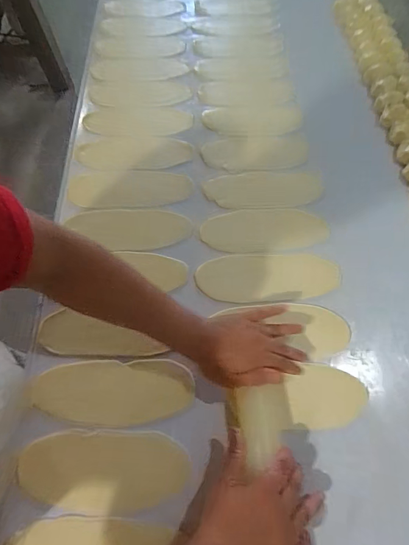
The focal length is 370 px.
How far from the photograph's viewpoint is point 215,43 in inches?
36.16

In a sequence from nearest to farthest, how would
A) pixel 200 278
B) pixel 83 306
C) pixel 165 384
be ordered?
pixel 83 306 → pixel 165 384 → pixel 200 278

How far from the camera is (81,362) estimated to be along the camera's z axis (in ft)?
1.80

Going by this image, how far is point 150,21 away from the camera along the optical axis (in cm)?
98.6

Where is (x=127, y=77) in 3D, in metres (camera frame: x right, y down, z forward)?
(-0.190, -0.482, 0.870)

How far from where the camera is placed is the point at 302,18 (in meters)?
0.97

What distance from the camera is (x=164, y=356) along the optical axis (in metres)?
0.56

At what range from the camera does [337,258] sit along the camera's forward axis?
2.139ft

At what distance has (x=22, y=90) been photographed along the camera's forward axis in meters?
2.12

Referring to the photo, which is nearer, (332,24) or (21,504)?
(21,504)

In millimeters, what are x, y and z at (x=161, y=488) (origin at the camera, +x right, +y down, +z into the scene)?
(-53, 265, 473)

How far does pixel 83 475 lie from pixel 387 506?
39.7cm

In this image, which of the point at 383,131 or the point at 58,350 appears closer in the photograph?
the point at 58,350

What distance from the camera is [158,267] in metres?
0.63

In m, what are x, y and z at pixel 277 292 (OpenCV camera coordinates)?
(0.120, 0.031, 0.613)

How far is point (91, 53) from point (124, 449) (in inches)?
35.91

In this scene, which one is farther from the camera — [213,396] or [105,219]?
[105,219]

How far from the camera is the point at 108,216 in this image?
0.68m

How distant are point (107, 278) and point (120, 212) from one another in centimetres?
27.4

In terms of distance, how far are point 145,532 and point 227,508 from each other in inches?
4.39

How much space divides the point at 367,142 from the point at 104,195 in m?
0.57

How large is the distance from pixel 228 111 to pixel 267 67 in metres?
0.21

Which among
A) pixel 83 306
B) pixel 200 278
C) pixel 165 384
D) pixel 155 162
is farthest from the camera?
pixel 155 162
